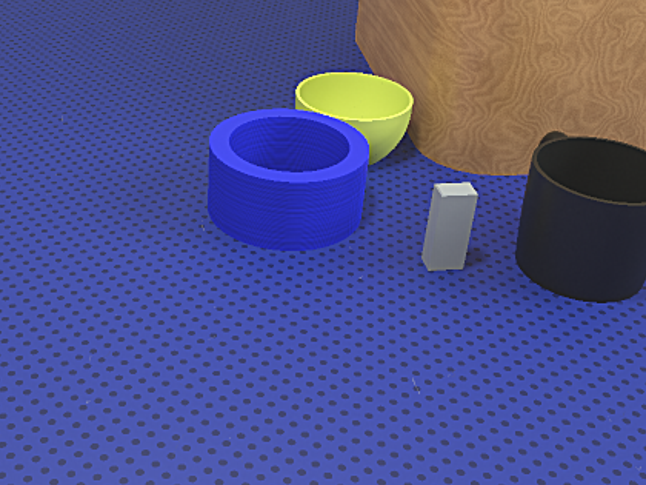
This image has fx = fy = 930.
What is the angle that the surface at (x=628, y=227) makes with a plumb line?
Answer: Roughly 1 deg
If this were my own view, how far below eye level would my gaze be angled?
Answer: Roughly 33 deg
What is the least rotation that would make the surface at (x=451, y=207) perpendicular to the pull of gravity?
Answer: Roughly 90 deg
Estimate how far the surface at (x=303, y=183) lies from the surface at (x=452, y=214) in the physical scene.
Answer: Roughly 8.7cm
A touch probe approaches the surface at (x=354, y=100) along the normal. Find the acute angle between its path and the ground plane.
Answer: Roughly 15 deg
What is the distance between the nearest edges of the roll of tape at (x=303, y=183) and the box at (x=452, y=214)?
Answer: Roughly 4.7cm
